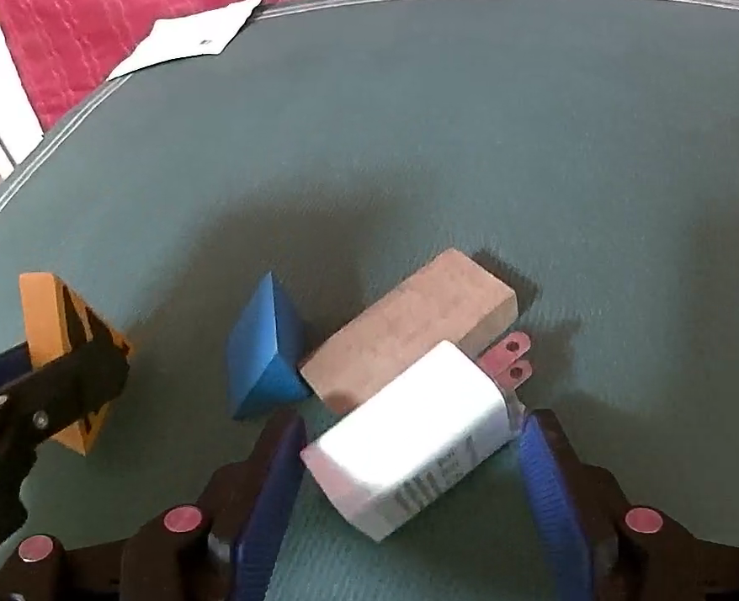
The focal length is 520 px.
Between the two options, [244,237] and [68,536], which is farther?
[244,237]

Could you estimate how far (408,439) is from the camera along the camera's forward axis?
0.348 feet

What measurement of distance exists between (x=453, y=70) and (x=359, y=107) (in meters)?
0.055

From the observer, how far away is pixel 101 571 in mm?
67

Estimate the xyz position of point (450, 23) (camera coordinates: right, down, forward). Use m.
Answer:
(0.049, -0.176, 0.296)

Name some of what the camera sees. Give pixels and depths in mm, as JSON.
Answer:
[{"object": "tan wooden block", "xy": [409, 335], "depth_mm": 139}, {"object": "blue block", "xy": [263, 348], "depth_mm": 140}, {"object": "white USB charger", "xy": [409, 449], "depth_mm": 105}]

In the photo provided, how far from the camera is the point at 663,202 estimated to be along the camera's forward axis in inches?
6.39

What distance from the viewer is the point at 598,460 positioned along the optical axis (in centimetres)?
11.7

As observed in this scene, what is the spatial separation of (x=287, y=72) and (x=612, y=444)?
0.284 meters

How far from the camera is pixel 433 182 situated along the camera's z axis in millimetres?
200

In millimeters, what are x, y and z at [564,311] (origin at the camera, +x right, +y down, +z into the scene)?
(58, 3, 147)

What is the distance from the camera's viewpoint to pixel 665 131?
0.186 metres

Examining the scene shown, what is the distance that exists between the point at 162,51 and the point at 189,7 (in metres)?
0.108

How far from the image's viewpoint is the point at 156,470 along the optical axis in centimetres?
14.9

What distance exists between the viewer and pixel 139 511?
5.54 inches

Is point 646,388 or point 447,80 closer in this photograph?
point 646,388

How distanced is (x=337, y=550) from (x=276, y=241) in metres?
0.121

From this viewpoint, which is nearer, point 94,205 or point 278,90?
point 94,205
